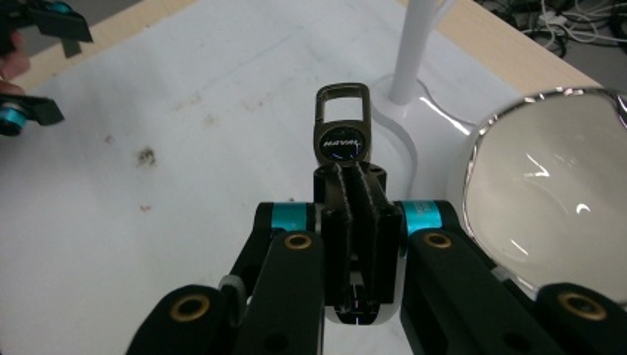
### Which one is deeper in the image, the point at <509, 231> or the key fob near <340, 133>?
The point at <509, 231>

### Is the point at <549, 45> more in the foreground than the point at <281, 210>? Yes or no?
No

### So how far away from us is the point at <132, 287> in this picture (cm)?
About 26.9cm

### camera-to-point at <561, 17> minus camera-to-point at <67, 259> (cm)?
About 87.2cm

### What's the camera's distance to the point at <76, 170> (cm)?
About 32.3cm

